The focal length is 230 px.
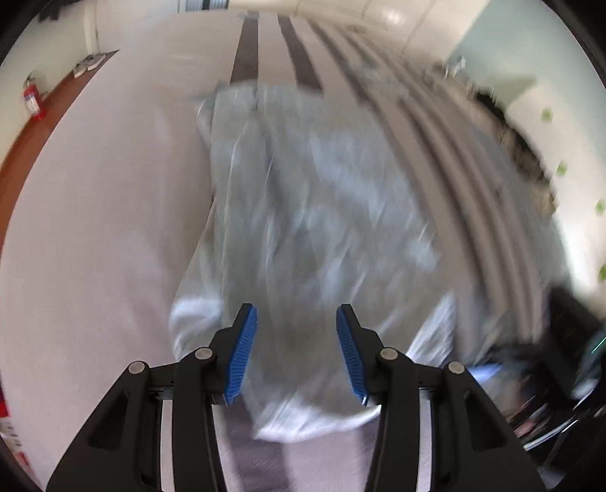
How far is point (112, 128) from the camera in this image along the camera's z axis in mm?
178

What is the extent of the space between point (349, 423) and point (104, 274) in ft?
0.65

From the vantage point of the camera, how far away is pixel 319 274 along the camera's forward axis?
144 millimetres

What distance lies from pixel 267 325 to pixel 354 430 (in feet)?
0.38

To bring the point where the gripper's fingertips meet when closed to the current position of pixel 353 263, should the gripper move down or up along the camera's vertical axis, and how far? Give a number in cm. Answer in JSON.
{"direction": "up", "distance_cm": 2.6}

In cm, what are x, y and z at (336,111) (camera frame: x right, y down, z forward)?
(4.0, -14.2, 21.0)

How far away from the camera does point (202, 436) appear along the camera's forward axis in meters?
0.04

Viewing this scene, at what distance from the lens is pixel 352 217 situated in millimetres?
162

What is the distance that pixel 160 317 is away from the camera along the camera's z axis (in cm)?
13.8

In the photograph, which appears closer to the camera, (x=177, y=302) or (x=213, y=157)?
(x=177, y=302)

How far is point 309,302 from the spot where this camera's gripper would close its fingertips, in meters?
0.01

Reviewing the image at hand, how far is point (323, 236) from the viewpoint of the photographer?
152 mm

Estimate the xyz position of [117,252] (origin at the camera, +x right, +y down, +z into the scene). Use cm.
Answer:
(-13.8, 0.2, 14.3)

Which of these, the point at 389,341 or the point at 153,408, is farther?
the point at 389,341

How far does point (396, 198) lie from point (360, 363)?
14.8cm

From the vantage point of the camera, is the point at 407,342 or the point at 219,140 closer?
the point at 407,342

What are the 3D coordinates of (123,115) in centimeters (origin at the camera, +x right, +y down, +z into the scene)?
(-20.7, -16.0, 18.8)

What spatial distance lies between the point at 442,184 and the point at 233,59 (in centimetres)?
37.2

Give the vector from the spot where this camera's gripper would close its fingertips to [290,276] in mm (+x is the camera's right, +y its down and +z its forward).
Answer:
(-4, -19, 10)

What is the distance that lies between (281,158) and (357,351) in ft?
0.46

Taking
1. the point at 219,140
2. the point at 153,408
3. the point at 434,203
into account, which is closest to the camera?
the point at 153,408

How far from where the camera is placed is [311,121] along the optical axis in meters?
0.19

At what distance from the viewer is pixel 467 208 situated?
0.28 metres

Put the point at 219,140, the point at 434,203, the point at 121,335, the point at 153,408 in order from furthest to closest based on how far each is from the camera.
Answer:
the point at 434,203, the point at 219,140, the point at 121,335, the point at 153,408

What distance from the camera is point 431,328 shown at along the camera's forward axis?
0.485 feet

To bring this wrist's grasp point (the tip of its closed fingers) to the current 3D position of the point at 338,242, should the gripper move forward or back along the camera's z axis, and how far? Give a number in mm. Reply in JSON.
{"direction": "forward", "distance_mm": 22}

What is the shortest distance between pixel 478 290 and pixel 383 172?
194mm
